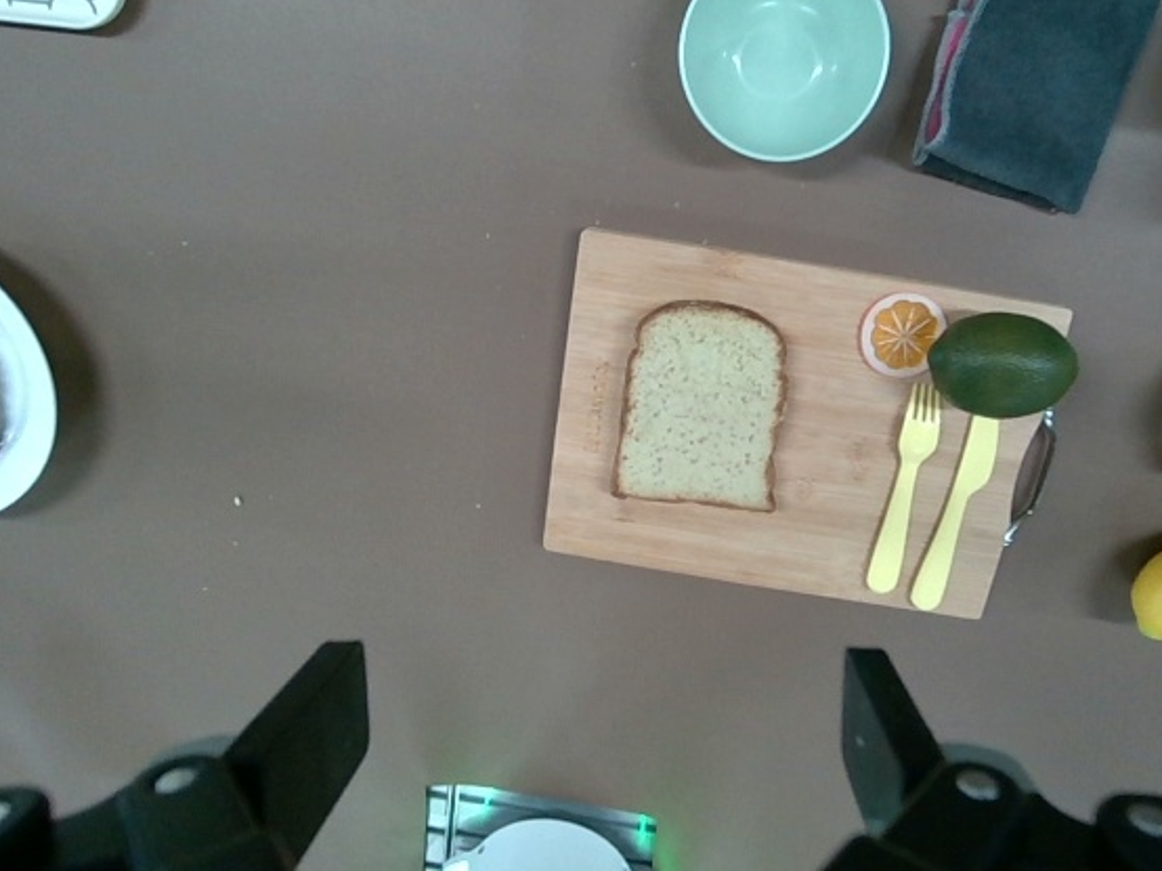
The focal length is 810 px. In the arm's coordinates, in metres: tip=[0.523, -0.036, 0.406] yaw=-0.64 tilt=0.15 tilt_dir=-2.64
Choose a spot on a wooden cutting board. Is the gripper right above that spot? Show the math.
Wooden cutting board: at (808, 546)
Going straight down, the gripper lands at: (680, 312)
Gap right in the picture ≈ 0.093 m
Gap up in the picture ≈ -0.173 m
Picture right, in the arm's axes = (cos(yaw), sin(yaw)) = (cos(-0.64), sin(-0.64)) = (0.802, -0.597)
Picture up, in the arm's axes = (-sin(yaw), cos(yaw)) = (0.597, 0.802)
Move = gap right × picture right + gap up × picture up = 0.093 × (0.802, -0.597) + (-0.173) × (0.597, 0.802) = (-0.029, -0.194) m
Target = tip + move = (0.523, -0.036) + (-0.029, -0.194) = (0.494, -0.230) m
Length of the move = √((-0.029)² + (-0.194)²) = 0.196 m
Lined up (within 0.02 m)? 0.196 ≥ 0.02, so no
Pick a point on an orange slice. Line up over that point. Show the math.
Orange slice: at (900, 326)
Going straight down, the gripper lands at: (680, 312)
Gap right in the picture ≈ 0.146 m
Gap up in the picture ≈ -0.009 m
Picture right, in the arm's axes = (cos(yaw), sin(yaw)) = (cos(-0.64), sin(-0.64)) = (0.802, -0.597)
Picture up, in the arm's axes = (-sin(yaw), cos(yaw)) = (0.597, 0.802)
Move = gap right × picture right + gap up × picture up = 0.146 × (0.802, -0.597) + (-0.009) × (0.597, 0.802) = (0.112, -0.094) m
Target = tip + move = (0.523, -0.036) + (0.112, -0.094) = (0.635, -0.130) m
Length of the move = √(0.112² + (-0.094)²) = 0.146 m
Lined up to begin with (within 0.02 m)? 0.146 ≥ 0.02, so no
